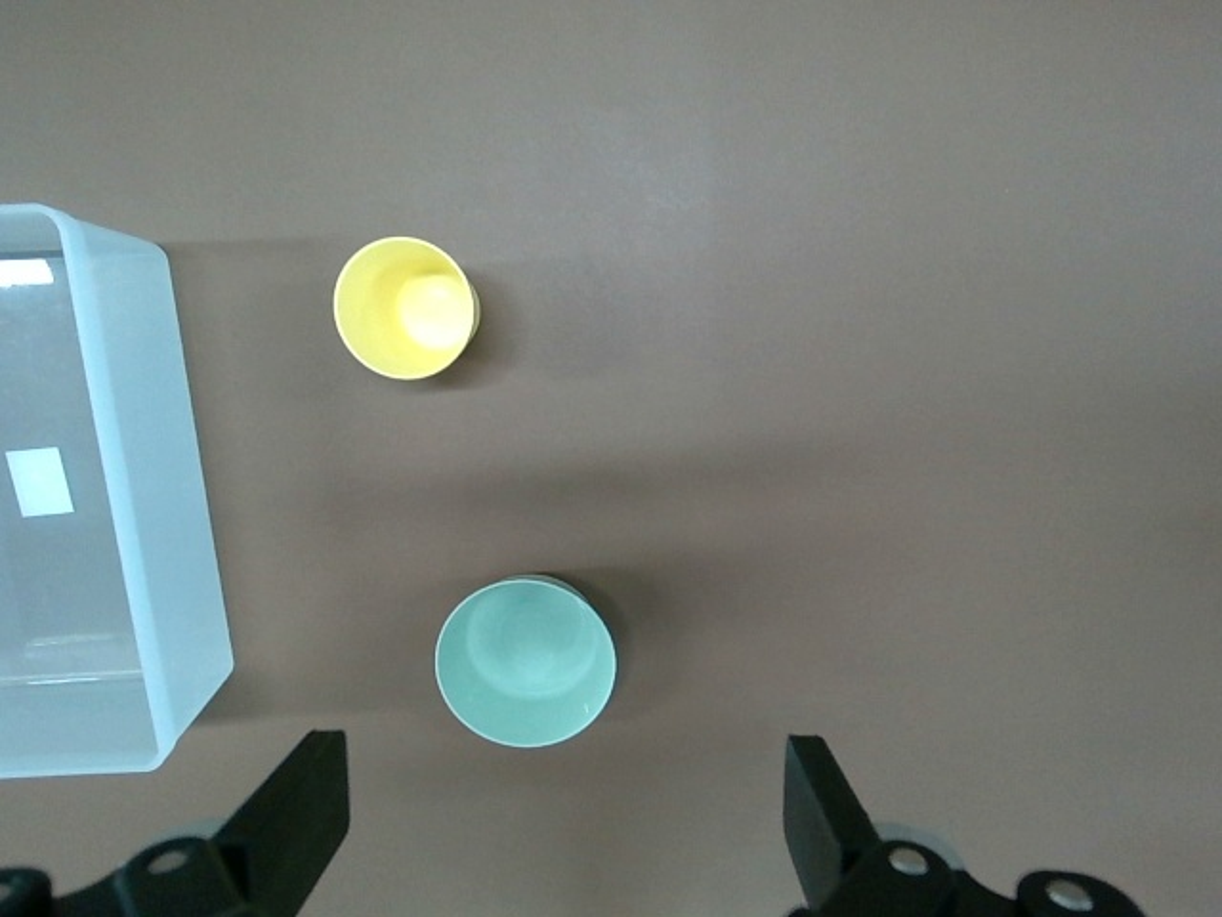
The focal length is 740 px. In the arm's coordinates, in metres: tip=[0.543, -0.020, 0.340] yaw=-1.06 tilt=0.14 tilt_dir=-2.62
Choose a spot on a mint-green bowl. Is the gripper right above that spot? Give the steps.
Mint-green bowl: at (524, 648)
Spot straight below the gripper: (600, 441)
Gap right in the picture ≈ -0.060 m
Gap up in the picture ≈ -0.153 m
Picture right, in the arm's axes = (cos(yaw), sin(yaw)) = (cos(-1.06), sin(-1.06)) = (0.489, -0.872)
Picture up, in the arm's axes = (-sin(yaw), cos(yaw)) = (0.872, 0.489)
Move = gap right × picture right + gap up × picture up = -0.060 × (0.489, -0.872) + (-0.153) × (0.872, 0.489) = (-0.163, -0.022) m
New position = tip + move = (0.543, -0.020) + (-0.163, -0.022) = (0.380, -0.042) m
Distance to move = √((-0.163)² + (-0.022)²) = 0.164 m
Lined up (within 0.02 m)? 0.164 ≥ 0.02, so no
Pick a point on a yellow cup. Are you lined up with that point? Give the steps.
Yellow cup: at (405, 297)
Spot straight below the gripper: (600, 441)
Gap right in the picture ≈ -0.123 m
Gap up in the picture ≈ 0.099 m
Picture right, in the arm's axes = (cos(yaw), sin(yaw)) = (cos(-1.06), sin(-1.06)) = (0.489, -0.872)
Picture up, in the arm's axes = (-sin(yaw), cos(yaw)) = (0.872, 0.489)
Move = gap right × picture right + gap up × picture up = -0.123 × (0.489, -0.872) + 0.099 × (0.872, 0.489) = (0.026, 0.156) m
New position = tip + move = (0.543, -0.020) + (0.026, 0.156) = (0.569, 0.136) m
Distance to move = √(0.026² + 0.156²) = 0.158 m
Lined up (within 0.02 m)? 0.158 ≥ 0.02, so no
